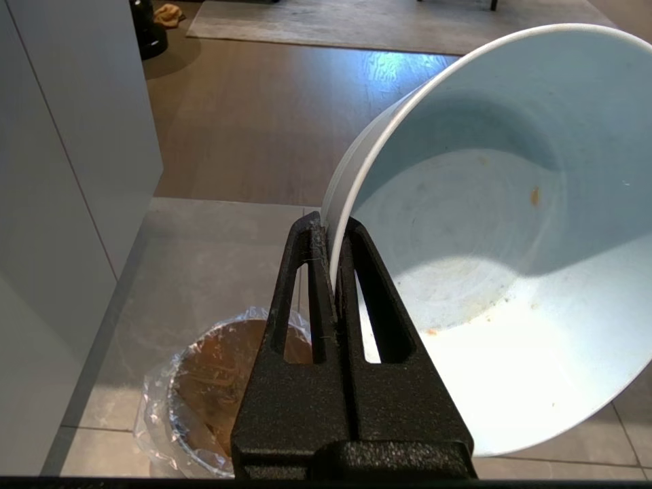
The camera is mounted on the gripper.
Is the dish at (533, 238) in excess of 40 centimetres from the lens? no
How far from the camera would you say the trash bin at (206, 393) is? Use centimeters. 53.8 centimetres
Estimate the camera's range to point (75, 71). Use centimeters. 58.6 centimetres
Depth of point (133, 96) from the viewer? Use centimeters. 79.1 centimetres
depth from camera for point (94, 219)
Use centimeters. 68.1 centimetres
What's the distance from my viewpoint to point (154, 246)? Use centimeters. 97.8 centimetres
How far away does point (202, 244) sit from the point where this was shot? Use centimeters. 99.8 centimetres
